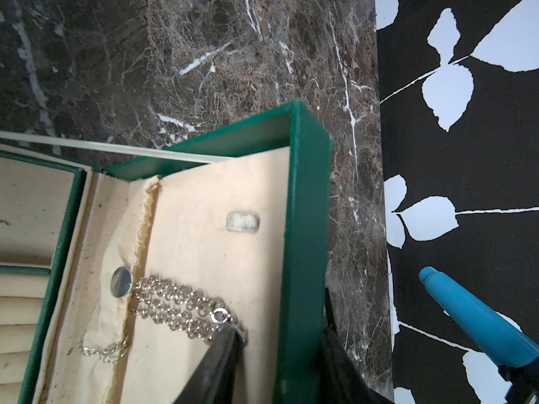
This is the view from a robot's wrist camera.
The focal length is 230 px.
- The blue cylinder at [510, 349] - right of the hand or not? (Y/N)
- Y.
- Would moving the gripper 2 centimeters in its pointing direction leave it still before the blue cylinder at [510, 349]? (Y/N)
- Y.
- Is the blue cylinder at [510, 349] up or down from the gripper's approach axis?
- Down.
